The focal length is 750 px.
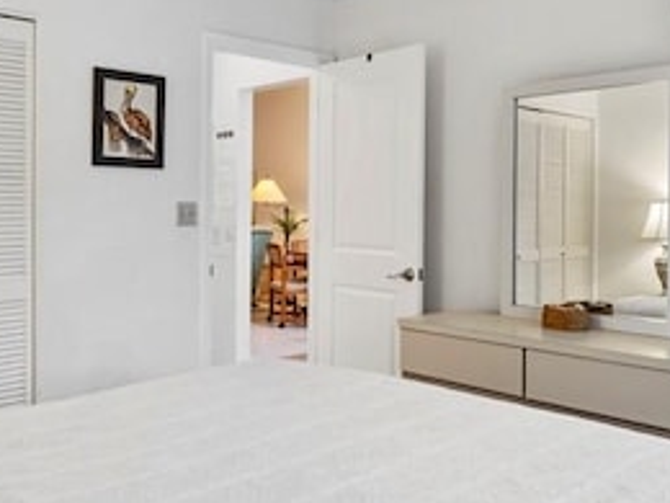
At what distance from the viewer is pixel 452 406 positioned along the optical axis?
2.15 m

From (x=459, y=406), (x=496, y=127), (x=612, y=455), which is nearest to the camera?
(x=612, y=455)

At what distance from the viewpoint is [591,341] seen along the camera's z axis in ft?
9.96

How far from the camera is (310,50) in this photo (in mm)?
4279

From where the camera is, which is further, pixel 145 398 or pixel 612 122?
pixel 612 122

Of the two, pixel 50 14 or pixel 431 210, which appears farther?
pixel 431 210

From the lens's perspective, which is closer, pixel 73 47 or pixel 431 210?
pixel 73 47

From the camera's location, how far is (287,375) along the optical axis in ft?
8.10

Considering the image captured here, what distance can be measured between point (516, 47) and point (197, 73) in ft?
5.15

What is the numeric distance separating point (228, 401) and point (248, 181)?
334cm

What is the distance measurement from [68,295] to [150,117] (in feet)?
3.01

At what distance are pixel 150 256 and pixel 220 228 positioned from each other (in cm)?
160

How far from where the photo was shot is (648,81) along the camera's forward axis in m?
3.09

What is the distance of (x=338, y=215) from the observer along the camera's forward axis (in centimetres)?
425

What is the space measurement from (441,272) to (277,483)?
2.52 meters

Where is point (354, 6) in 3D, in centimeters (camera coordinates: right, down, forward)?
(10, -143, 428)

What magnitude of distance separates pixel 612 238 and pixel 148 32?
2.31 metres

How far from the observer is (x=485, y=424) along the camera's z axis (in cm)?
200

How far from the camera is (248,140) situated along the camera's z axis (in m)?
5.47

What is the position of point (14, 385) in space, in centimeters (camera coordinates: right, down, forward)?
(-136, 56, 314)

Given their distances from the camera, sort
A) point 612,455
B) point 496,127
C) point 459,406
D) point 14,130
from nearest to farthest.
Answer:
point 612,455 → point 459,406 → point 14,130 → point 496,127

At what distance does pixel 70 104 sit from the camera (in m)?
3.26

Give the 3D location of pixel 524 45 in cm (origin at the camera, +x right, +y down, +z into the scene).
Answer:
(89, -99, 355)
